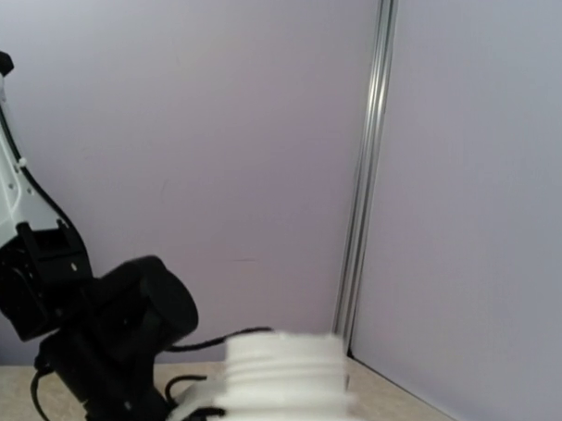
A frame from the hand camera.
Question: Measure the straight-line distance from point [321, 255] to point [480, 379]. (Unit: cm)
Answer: 39.8 centimetres.

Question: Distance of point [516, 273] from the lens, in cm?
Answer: 66.1 centimetres.

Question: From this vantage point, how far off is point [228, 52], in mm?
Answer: 807 millimetres.

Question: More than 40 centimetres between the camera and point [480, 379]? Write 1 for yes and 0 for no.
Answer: 1

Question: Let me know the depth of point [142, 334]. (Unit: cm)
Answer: 31.6 centimetres.

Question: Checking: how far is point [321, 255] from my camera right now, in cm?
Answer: 96.3 centimetres.

